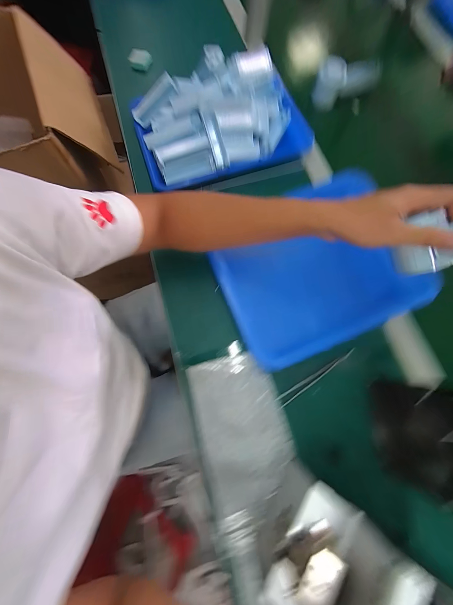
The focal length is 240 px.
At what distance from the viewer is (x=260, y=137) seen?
1.501 ft

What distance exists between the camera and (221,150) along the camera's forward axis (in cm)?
46.0

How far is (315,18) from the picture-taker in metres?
1.196

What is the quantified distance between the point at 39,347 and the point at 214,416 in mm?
262

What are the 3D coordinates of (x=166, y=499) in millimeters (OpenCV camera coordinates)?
(-237, 738, 958)

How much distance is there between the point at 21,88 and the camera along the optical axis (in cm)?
53.5

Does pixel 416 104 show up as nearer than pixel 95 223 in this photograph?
No

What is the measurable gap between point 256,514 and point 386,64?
3.505 ft

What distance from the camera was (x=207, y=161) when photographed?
17.00 inches

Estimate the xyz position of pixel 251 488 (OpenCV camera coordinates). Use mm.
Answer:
(32, 258, 363)

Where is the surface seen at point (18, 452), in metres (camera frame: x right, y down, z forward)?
(-0.162, 0.115, 0.184)

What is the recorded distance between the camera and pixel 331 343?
38.0 cm

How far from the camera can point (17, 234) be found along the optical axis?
17.0cm

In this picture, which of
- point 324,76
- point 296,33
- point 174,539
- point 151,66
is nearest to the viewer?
point 324,76

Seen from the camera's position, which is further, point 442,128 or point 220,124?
point 442,128

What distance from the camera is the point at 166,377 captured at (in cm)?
54.3

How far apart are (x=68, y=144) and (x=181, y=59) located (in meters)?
0.813

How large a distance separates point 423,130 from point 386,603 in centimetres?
101.1

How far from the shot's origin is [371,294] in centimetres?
38.0

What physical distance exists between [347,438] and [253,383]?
6.45 inches

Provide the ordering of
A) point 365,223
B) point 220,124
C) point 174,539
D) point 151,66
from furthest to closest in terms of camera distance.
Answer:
point 174,539 → point 151,66 → point 220,124 → point 365,223

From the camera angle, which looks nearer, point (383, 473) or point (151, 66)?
point (383, 473)

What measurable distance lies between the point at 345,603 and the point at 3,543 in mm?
308
